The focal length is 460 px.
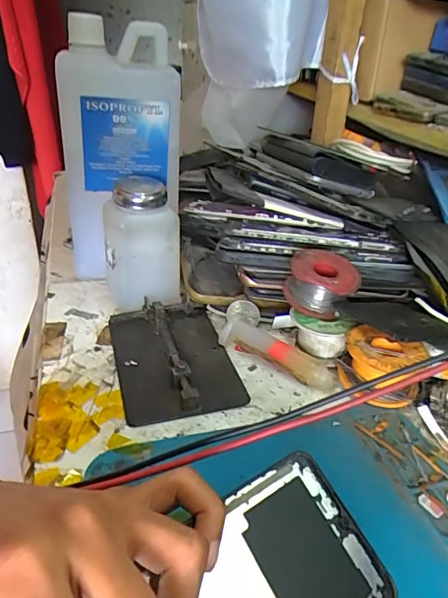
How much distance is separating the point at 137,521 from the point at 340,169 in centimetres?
32.8

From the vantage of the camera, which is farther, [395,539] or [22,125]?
[22,125]

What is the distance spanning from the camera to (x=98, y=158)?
1.240ft

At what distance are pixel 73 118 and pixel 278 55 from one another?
250mm

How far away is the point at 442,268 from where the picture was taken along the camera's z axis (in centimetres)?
35.5

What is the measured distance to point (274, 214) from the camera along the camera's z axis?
1.360ft

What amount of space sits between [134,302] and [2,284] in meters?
1.233

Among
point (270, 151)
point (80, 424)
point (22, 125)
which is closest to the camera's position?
point (80, 424)

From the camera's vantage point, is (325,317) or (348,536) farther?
(325,317)

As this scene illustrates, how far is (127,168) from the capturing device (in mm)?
389

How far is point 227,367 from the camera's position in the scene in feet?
1.076

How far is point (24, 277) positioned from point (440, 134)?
1372mm

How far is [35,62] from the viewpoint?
1163 millimetres

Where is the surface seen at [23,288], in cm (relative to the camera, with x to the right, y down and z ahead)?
(-64.8, -3.5, 148.3)

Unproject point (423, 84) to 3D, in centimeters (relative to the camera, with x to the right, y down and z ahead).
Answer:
(17.6, -19.0, 40.5)

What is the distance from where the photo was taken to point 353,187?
40.3 cm

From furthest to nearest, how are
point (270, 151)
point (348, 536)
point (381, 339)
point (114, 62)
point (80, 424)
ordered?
point (270, 151), point (114, 62), point (381, 339), point (80, 424), point (348, 536)

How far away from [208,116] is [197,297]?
37.5 cm

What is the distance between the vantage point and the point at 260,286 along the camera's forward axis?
36.6 cm

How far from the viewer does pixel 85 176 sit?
38.6 centimetres

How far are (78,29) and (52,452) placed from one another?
310 mm

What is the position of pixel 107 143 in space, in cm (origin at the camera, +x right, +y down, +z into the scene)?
(-9.5, -12.7, 37.5)
